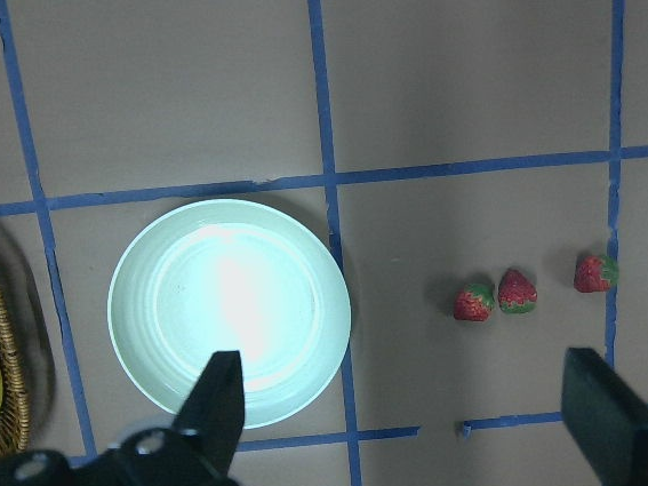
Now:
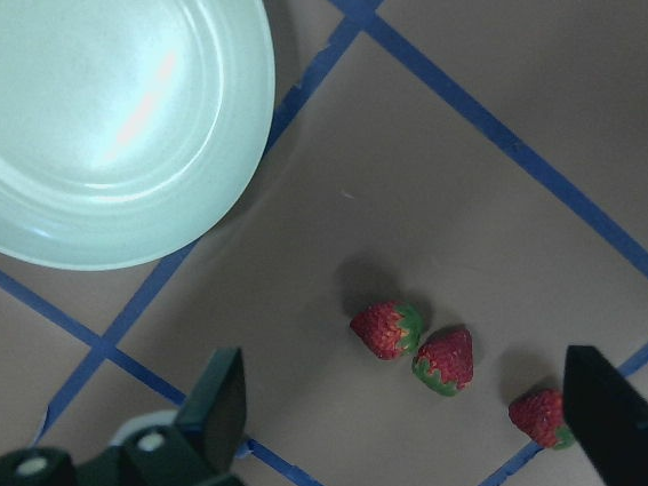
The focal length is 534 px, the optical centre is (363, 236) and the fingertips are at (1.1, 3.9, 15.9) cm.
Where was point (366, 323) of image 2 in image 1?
[460, 310]
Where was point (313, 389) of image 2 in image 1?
[469, 367]
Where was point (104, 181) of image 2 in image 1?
[286, 352]
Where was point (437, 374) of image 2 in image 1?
[514, 303]
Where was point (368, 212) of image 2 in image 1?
[412, 258]
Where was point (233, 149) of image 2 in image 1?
[328, 285]
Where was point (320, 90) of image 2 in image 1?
[342, 226]
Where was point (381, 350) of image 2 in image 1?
[478, 316]
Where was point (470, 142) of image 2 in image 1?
[427, 185]
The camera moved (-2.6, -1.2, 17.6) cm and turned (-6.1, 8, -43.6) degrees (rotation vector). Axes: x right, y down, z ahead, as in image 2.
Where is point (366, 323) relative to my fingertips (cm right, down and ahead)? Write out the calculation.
Same point in image 1: (460, 310)
Lens distortion: small
With the camera's turn undone = (460, 310) rotated by (6.1, -8, 43.6) degrees = (335, 276)
Parallax in y = 276 - 323 = -47 px
Pixels from centre = 276 - 236 = 40 px
Depth = (focal length · move down - pixels from centre · move ahead) / parallax = (534 · (-1.2) - 40 · 17.6) / (-47) = (-640.8 - 704) / (-47) = -1344.8 / (-47) = 28.6 cm
Right of the camera = (x - centre x) · depth / focal length = (366 - 363) · 28.6 / 534 = 0.2 cm
Down from the camera = (y - centre y) · depth / focal length = (323 - 236) · 28.6 / 534 = 4.7 cm
From the fingertips = (right, down, depth) - fingertips = (0.2, 4.7, 28.6) - (1.1, 3.9, 15.9) = (-0.9, 0.8, 12.7) cm
Between the fingers? no
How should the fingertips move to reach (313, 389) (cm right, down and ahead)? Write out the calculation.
Same point in image 1: (469, 367)
Lens distortion: small
With the camera's turn undone = (469, 367) rotated by (6.1, -8, 43.6) degrees = (303, 322)
Parallax in y = 322 - 389 = -67 px
Pixels from centre = 322 - 236 = 86 px
Depth = (focal length · move down - pixels from centre · move ahead) / parallax = (534 · (-1.2) - 86 · 17.6) / (-67) = (-640.8 - 1513.6) / (-67) = -2154.4 / (-67) = 32.2 cm
Right of the camera = (x - centre x) · depth / focal length = (313 - 363) · 32.2 / 534 = -3.0 cm
Down from the camera = (y - centre y) · depth / focal length = (389 - 236) · 32.2 / 534 = 9.2 cm
From the fingertips = (right, down, depth) - fingertips = (-3.0, 9.2, 32.2) - (1.1, 3.9, 15.9) = (-4.1, 5.3, 16.3) cm
Between the fingers? no
